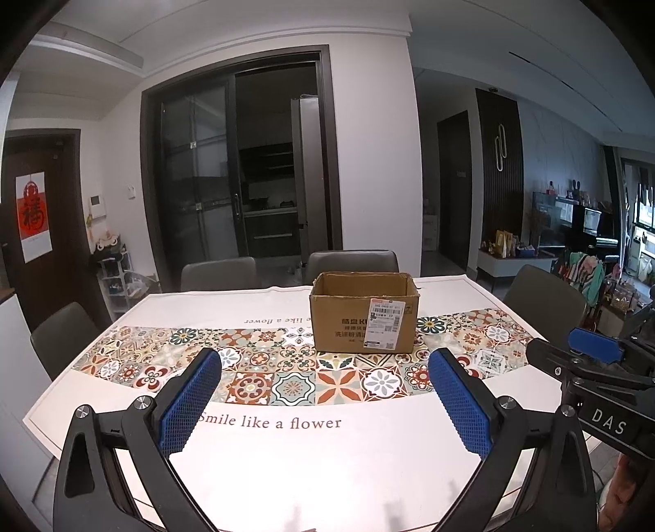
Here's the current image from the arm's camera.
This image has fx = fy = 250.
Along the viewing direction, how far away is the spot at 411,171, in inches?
60.0 inches.

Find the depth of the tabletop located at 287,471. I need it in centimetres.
Depth: 29.3 centimetres.

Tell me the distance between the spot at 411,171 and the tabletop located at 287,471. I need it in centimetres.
Close to 171.9 centimetres.

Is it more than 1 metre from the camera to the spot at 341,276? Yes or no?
no

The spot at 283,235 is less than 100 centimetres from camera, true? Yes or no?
no

